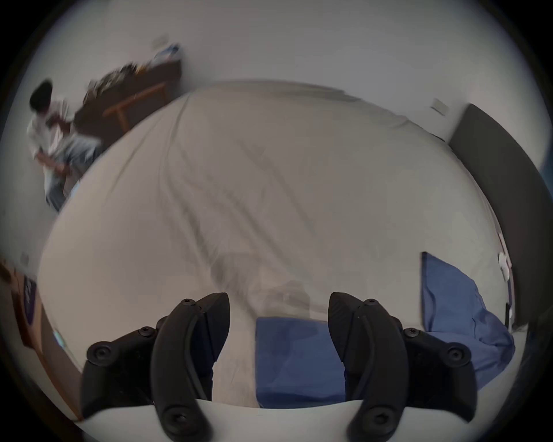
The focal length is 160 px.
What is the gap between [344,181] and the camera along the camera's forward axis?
28.4 centimetres

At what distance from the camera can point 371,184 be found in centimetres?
29.0

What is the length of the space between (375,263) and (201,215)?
0.26 m

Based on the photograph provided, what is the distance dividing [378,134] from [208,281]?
63.7 cm

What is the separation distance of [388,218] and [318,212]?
13.4 centimetres

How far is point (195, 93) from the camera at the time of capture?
2.088 ft

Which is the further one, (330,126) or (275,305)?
(330,126)

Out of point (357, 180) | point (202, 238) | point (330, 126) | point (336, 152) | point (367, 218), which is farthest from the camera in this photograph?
point (330, 126)

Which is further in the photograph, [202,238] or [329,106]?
[329,106]

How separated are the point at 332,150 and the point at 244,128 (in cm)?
22.9

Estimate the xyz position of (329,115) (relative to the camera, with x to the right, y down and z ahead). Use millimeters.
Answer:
(183, -373, 480)

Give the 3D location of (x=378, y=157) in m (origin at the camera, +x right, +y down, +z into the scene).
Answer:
(0.264, -0.169, 0.356)

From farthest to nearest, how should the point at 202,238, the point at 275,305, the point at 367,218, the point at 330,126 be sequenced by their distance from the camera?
1. the point at 330,126
2. the point at 367,218
3. the point at 202,238
4. the point at 275,305

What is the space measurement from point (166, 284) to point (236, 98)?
693 millimetres

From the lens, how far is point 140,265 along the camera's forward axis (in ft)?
0.56

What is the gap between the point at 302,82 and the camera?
829mm

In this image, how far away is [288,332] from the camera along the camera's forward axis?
0.15m

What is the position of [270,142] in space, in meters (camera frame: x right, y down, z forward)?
(-0.015, -0.176, 0.338)

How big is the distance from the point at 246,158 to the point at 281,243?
0.614 ft

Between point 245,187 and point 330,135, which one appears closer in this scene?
point 245,187

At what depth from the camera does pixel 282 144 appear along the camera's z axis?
337 millimetres

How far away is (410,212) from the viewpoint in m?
0.26

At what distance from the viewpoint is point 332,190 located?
0.27 metres
